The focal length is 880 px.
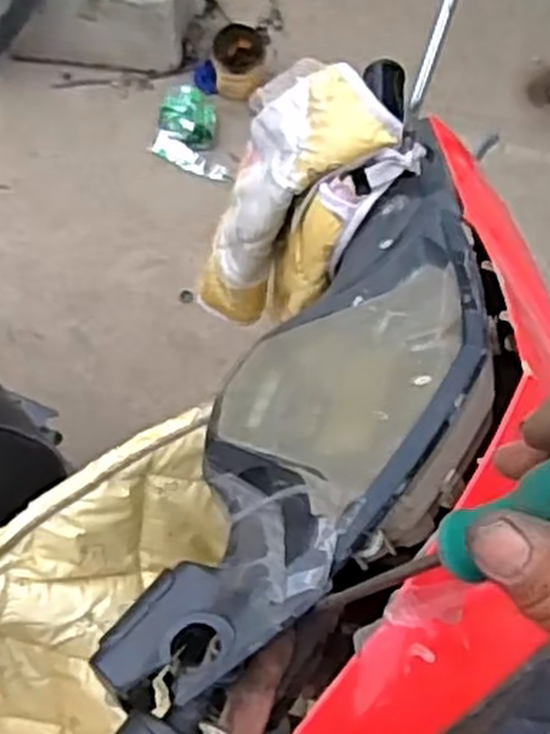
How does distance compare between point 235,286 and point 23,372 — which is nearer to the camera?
point 235,286

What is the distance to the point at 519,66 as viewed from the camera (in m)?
1.58

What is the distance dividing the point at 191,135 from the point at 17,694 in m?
1.04

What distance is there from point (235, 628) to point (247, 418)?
0.543ft

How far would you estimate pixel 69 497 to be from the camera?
2.453ft

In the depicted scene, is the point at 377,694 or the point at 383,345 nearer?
the point at 377,694

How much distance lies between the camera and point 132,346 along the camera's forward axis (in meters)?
1.50

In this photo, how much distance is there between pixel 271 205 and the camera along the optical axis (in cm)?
60.7

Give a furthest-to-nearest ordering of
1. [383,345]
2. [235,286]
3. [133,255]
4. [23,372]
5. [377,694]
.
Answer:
[133,255] > [23,372] > [235,286] > [383,345] > [377,694]

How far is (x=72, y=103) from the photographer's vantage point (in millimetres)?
1681

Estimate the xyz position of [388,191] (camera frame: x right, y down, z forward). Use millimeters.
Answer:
(72, -108, 562)

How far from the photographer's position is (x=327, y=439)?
0.46 m

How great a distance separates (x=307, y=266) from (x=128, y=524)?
0.30 metres

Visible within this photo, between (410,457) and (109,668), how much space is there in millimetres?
171

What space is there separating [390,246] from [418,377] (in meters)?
0.11

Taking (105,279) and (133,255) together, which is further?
(133,255)

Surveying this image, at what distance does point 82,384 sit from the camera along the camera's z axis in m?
1.50

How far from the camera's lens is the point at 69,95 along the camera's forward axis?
1.67 metres

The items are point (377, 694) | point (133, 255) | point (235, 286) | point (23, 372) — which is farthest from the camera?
point (133, 255)

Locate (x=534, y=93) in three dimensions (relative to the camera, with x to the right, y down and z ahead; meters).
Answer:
(0.462, -0.477, 1.594)

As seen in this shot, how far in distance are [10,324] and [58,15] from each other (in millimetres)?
537

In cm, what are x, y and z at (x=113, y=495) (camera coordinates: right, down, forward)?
(-13.5, 11.0, 73.9)

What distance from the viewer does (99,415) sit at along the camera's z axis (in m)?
1.51
